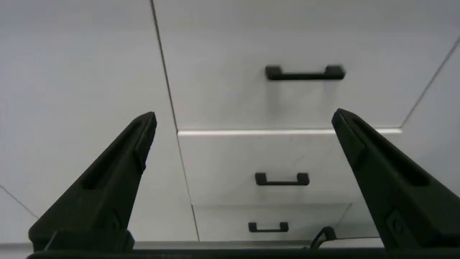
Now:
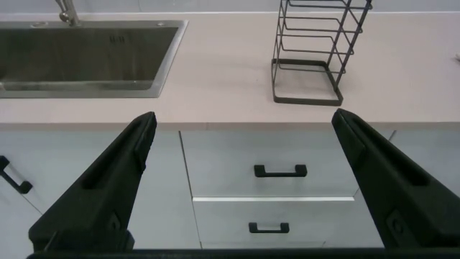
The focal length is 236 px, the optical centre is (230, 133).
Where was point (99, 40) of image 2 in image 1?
out of view
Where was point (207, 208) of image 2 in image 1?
[198, 147]
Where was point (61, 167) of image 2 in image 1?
out of view
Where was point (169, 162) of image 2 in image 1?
[140, 56]
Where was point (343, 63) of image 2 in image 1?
out of view
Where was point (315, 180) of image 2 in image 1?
[350, 95]
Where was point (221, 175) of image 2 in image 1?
[217, 85]
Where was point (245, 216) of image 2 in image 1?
[251, 160]
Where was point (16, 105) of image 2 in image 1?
out of view
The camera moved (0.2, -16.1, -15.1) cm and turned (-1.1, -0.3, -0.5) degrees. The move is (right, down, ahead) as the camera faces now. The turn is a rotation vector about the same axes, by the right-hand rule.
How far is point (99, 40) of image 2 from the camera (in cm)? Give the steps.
Match in image 1: out of view, so can't triangulate
Depth by eye ~ 71.5 cm
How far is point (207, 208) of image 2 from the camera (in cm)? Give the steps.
Match in image 1: (198, 147)
Lens distortion: small
With the camera's turn undone = (198, 147) rotated by (1.1, 0.3, 0.5) degrees = (199, 142)
Parallax in y = 142 - 208 = -66 px
Pixels from centre = 142 - 133 = 9 px
Depth = (focal length * move down - pixels from centre * move ahead) / parallax = (236 * (-16.1) - 9 * (-15.1)) / (-66) = (-3799.6 - (-135.9)) / (-66) = -3663.7 / (-66) = 55.5 cm
